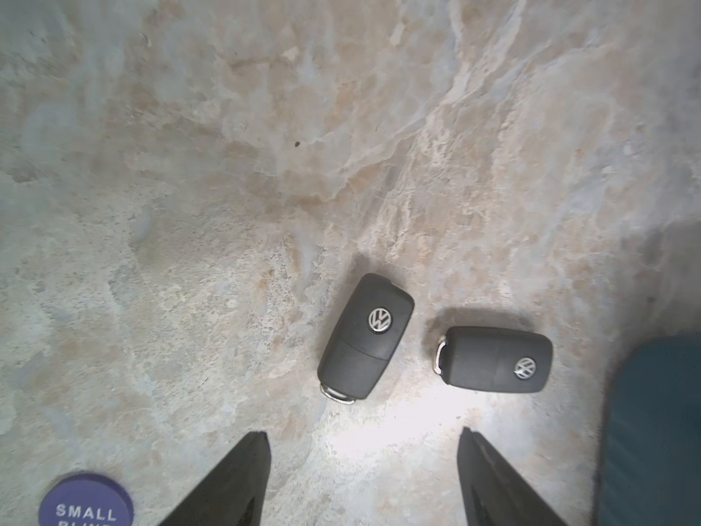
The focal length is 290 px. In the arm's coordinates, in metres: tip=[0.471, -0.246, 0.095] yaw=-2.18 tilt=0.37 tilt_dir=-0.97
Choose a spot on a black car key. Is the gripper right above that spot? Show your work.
Black car key: at (373, 322)
Spot straight below the gripper: (352, 363)
Gap right in the image ≈ 0.011 m
Gap up in the image ≈ 0.020 m
Image right, in the arm's axes = (cos(yaw), sin(yaw)) = (cos(-2.18), sin(-2.18)) = (-0.572, -0.820)
Image up, in the arm's axes = (-sin(yaw), cos(yaw)) = (0.820, -0.572)
Move = gap right × image right + gap up × image up = 0.011 × (-0.572, -0.820) + 0.020 × (0.820, -0.572) = (0.010, -0.020) m
Target = tip + move = (0.471, -0.246) + (0.010, -0.020) = (0.481, -0.266) m
Distance to move = √(0.010² + (-0.020)²) = 0.022 m
Lined up (within 0.02 m)? 0.022 ≥ 0.02, so no
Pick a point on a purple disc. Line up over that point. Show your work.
Purple disc: at (86, 501)
Spot straight below the gripper: (352, 363)
Gap right in the image ≈ -0.147 m
Gap up in the image ≈ -0.073 m
Image right, in the arm's axes = (cos(yaw), sin(yaw)) = (cos(-2.18), sin(-2.18)) = (-0.572, -0.820)
Image up, in the arm's axes = (-sin(yaw), cos(yaw)) = (0.820, -0.572)
Move = gap right × image right + gap up × image up = -0.147 × (-0.572, -0.820) + (-0.073) × (0.820, -0.572) = (0.024, 0.162) m
Target = tip + move = (0.471, -0.246) + (0.024, 0.162) = (0.495, -0.084) m
Distance to move = √(0.024² + 0.162²) = 0.164 m
Lined up before moving (within 0.02 m)? 0.164 ≥ 0.02, so no
